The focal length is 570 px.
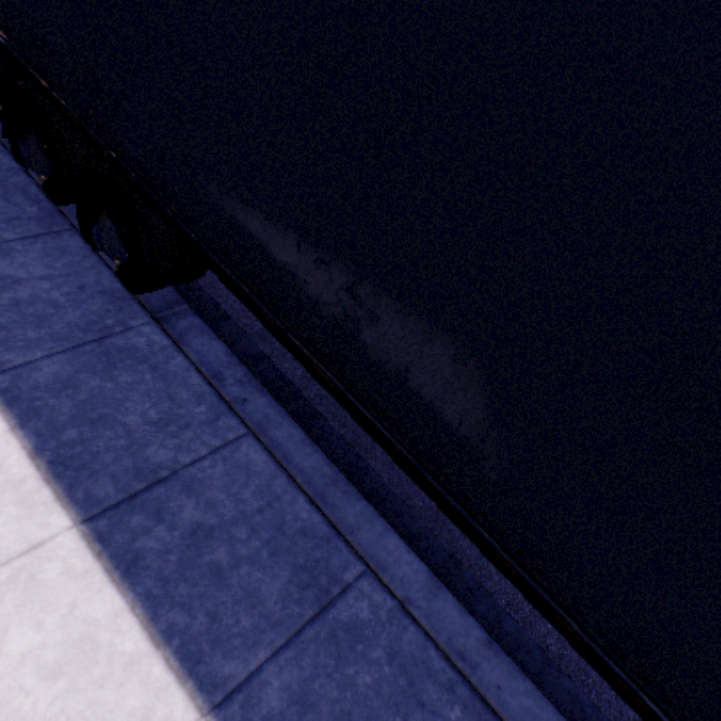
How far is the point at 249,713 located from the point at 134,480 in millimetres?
1488

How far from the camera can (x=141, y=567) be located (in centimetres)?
326

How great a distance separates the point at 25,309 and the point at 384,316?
114 inches

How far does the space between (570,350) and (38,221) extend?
4571mm

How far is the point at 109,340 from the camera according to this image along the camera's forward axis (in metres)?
4.24

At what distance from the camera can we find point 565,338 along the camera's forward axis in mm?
2207

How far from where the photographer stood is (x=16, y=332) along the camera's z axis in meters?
4.02

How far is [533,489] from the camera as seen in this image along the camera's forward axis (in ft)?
8.47

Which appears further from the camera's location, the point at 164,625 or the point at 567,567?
the point at 164,625

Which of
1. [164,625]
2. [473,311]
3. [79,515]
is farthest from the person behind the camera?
[79,515]

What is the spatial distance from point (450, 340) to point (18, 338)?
123 inches

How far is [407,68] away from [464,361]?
1.25m

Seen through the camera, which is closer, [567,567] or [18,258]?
[567,567]

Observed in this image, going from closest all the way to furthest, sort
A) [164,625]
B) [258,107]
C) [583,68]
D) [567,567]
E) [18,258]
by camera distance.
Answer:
[583,68] < [567,567] < [258,107] < [164,625] < [18,258]

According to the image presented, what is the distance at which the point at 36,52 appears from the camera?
169 inches

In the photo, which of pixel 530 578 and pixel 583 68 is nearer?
pixel 583 68

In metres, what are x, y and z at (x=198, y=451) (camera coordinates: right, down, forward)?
(-1.09, 0.61, 3.86)

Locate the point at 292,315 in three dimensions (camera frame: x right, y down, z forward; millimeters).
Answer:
(-398, -269, 3318)

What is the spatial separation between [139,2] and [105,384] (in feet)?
7.88

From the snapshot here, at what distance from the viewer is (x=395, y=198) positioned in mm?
2515

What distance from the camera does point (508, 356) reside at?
241cm

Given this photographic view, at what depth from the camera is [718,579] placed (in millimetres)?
2146

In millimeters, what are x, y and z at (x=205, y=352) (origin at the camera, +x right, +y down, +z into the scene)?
(-1206, -69, 4434)
